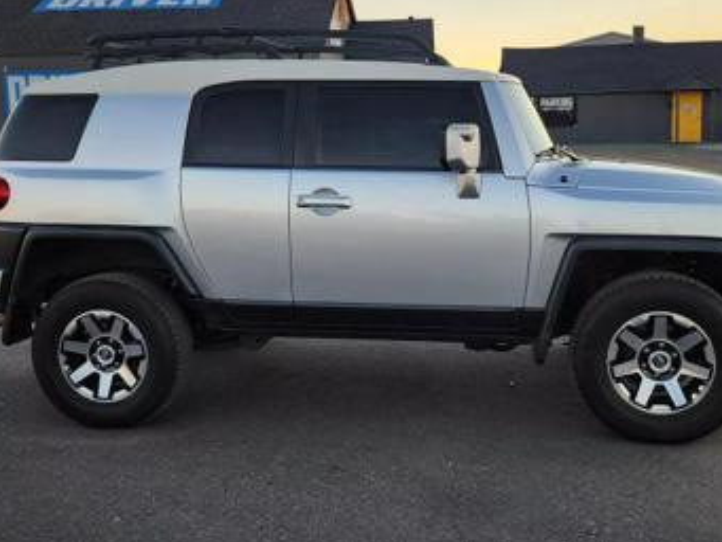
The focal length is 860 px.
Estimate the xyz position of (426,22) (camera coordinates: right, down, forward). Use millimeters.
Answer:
(2234, -8453, 28607)

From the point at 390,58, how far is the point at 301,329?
2251 millimetres

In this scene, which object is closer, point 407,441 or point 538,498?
point 538,498

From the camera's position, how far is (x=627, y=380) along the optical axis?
14.2ft

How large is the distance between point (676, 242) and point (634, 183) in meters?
0.38

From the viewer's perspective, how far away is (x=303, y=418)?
4.90 meters

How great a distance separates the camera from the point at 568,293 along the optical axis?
4.57m

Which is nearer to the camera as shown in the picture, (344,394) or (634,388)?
(634,388)

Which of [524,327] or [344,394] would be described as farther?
[344,394]

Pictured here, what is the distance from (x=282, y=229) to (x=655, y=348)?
199cm

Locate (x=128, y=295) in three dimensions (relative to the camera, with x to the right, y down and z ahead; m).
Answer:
(-1.23, 0.12, 4.60)

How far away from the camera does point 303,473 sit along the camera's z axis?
4162 mm

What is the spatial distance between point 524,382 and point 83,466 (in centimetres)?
264

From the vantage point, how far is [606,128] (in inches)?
1765

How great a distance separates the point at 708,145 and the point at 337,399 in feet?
125

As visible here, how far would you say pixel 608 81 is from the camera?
44696 millimetres

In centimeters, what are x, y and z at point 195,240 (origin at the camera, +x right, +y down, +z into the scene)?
(-88, -17, 460)

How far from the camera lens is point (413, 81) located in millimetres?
4540

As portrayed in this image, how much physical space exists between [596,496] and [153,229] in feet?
8.51

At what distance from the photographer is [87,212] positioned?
466 centimetres

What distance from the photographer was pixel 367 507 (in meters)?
3.78
